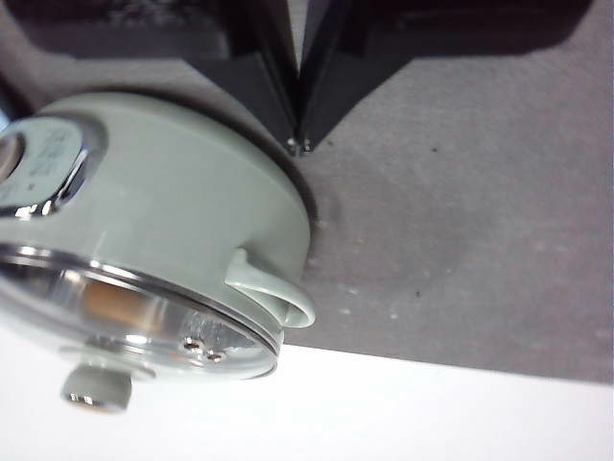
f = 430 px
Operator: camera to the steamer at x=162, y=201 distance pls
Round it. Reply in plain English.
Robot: Its depth is about 24 cm.
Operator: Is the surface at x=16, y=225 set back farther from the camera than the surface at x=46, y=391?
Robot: no
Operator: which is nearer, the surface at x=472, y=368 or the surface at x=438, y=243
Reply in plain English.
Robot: Closer: the surface at x=438, y=243
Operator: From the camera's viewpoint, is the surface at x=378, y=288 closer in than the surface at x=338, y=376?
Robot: yes
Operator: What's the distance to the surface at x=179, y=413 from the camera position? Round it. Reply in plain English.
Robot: Estimated at 78 cm.
